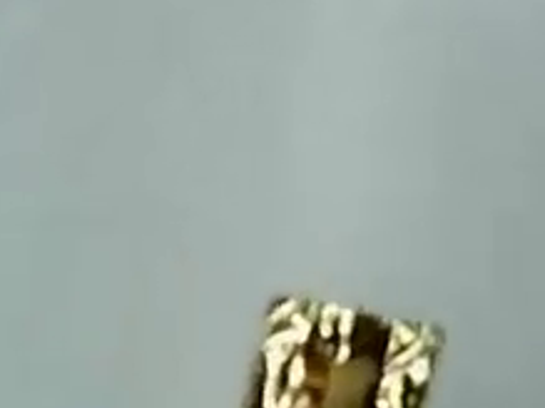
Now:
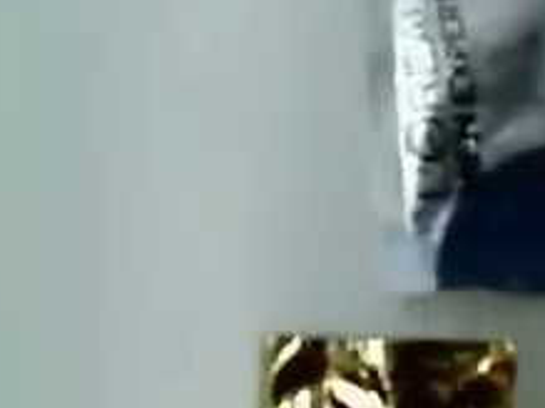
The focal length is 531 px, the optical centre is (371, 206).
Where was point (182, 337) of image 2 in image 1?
[454, 383]
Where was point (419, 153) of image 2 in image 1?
out of view
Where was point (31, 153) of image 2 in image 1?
[308, 226]
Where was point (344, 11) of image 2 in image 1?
out of view
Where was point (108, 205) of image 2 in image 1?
[388, 275]
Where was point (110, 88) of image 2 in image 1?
[385, 181]
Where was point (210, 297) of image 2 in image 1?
[479, 352]
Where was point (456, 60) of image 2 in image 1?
out of view
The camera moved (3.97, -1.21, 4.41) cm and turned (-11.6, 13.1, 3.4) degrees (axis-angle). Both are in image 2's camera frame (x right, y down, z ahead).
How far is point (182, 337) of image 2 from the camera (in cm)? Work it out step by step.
Same point in image 1: (454, 383)
Lens distortion: too large to triangulate
Depth ≈ 13.0 cm
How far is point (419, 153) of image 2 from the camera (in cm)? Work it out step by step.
Same point in image 1: out of view, so can't triangulate
Depth ≈ 14.0 cm
